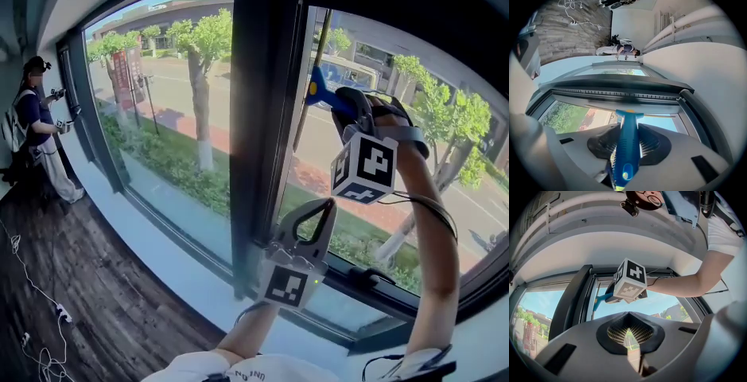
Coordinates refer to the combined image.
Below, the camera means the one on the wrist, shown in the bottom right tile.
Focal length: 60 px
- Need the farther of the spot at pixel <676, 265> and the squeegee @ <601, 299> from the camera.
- The spot at pixel <676, 265>.
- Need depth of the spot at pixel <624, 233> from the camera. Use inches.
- 11.3 inches.
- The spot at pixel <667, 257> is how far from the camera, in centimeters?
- 50.9 centimeters.
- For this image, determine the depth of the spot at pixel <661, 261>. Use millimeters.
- 523 millimeters.
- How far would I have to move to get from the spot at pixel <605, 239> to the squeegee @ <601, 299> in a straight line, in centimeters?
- 35.8 centimeters.
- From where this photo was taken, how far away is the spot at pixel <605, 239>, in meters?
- 0.283 meters.
